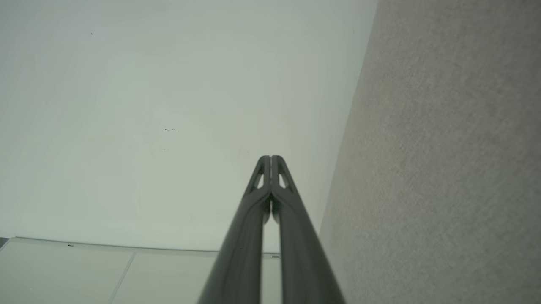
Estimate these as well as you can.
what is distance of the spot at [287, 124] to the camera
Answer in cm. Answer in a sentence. The spot at [287, 124] appears at a camera distance of 62.6 cm.
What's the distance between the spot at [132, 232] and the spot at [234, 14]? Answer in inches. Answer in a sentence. A straight line from the spot at [132, 232] to the spot at [234, 14] would be 40.5 in long.
